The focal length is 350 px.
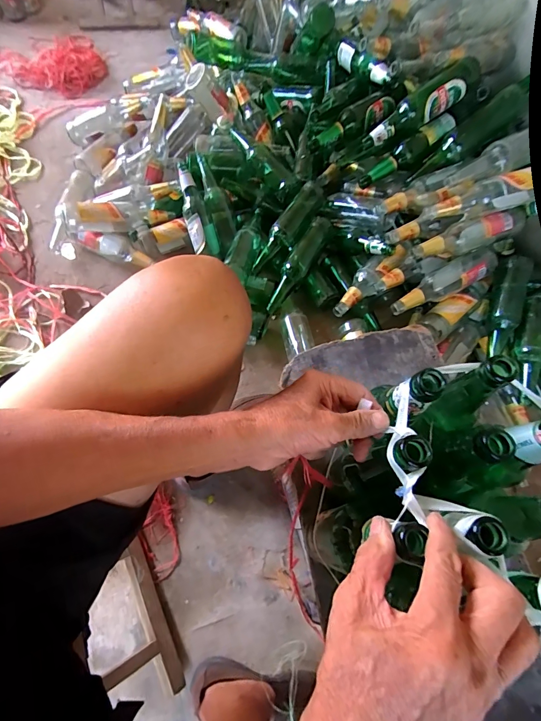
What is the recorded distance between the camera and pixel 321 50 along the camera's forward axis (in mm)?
1069

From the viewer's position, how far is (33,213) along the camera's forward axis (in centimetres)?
104.4

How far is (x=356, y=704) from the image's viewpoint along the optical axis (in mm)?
195

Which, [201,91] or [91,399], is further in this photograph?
[201,91]

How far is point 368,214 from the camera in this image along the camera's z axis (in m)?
0.94

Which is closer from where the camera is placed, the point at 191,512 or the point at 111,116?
the point at 191,512

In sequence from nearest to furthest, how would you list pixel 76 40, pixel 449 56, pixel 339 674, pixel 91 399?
pixel 339 674
pixel 91 399
pixel 449 56
pixel 76 40

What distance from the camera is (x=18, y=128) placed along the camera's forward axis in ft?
4.01

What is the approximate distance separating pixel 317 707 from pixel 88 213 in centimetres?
98.7

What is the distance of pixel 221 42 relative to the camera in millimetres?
1138

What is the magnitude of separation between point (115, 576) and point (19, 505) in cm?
53.2

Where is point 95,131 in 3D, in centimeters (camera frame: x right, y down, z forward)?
(-57.9, -75.5, 116.2)

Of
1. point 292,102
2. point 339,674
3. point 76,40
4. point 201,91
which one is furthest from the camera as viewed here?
point 76,40

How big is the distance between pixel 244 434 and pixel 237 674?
0.54m

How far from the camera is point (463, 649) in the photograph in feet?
0.63

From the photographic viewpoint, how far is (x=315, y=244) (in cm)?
88.7

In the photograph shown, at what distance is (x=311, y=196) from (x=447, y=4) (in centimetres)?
56.8

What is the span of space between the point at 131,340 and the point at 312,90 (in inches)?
45.13

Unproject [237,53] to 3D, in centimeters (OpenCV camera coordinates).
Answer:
(-11.4, -104.8, 121.6)

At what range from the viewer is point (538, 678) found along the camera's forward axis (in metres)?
0.45

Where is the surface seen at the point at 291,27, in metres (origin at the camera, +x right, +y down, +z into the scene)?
(0.070, -1.147, 1.236)

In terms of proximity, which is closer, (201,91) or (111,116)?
(201,91)

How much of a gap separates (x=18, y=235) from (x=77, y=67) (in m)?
0.85
